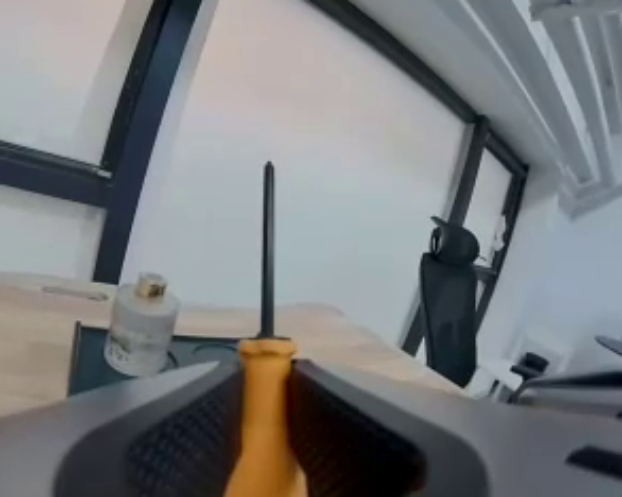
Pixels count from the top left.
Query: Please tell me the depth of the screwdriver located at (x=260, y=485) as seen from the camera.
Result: 4.1 inches
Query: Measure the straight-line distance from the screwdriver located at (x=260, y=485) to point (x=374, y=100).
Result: 53.3 inches
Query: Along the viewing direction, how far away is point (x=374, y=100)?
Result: 48.7 inches
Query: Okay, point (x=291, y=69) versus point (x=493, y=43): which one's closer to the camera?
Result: point (x=291, y=69)
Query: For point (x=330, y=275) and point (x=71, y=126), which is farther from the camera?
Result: point (x=330, y=275)
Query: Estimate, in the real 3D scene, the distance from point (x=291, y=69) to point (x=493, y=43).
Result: 35.5 inches
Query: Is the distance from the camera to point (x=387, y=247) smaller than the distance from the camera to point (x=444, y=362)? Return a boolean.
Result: false
